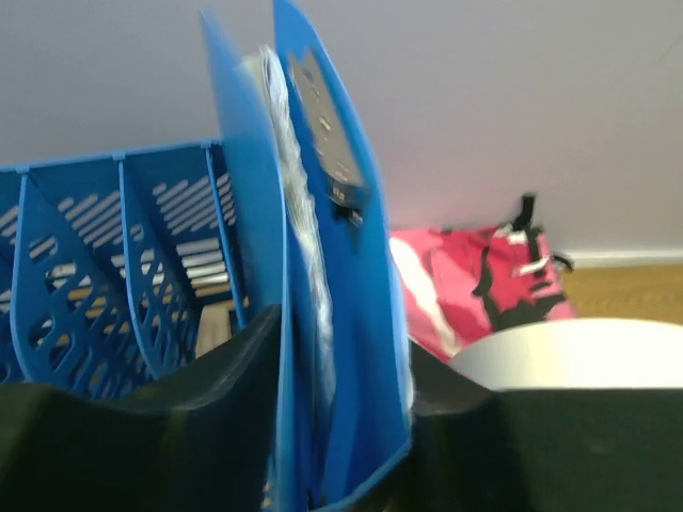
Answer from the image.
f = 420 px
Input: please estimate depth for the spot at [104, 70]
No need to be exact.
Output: 32 centimetres
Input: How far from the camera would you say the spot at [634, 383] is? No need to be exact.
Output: 27 centimetres
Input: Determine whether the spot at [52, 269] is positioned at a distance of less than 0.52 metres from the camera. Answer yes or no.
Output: Yes
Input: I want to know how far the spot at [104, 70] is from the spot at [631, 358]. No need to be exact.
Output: 44 centimetres
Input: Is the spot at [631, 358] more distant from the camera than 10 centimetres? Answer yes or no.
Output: Yes
